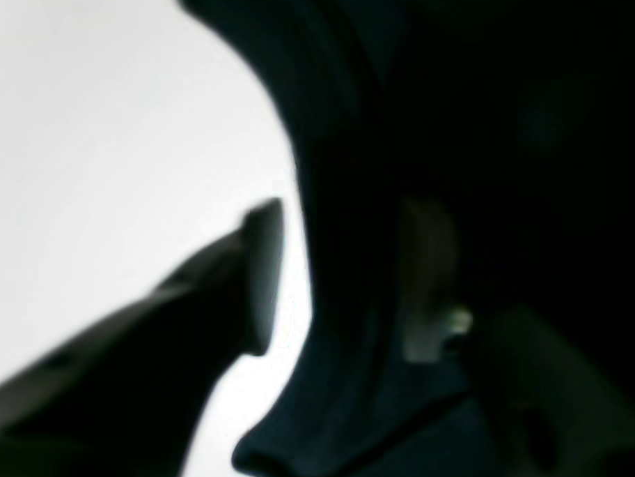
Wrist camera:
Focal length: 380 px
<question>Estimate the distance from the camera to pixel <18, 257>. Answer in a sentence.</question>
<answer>Relative to the camera, pixel <18, 257> sits at a depth of 18.7 centimetres.</answer>
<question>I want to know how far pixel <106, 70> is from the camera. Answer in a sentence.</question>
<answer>In camera coordinates, pixel <106, 70> has a depth of 14.1 centimetres.</answer>
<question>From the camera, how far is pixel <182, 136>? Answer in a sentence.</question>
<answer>As far as I can tell, pixel <182, 136> is 13.3 centimetres from the camera.</answer>
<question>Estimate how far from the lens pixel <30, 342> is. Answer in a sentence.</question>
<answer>From where the picture was taken, pixel <30, 342> is about 19.8 centimetres away.</answer>
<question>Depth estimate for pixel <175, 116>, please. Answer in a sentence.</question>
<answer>As far as I can tell, pixel <175, 116> is 13.3 centimetres from the camera.</answer>
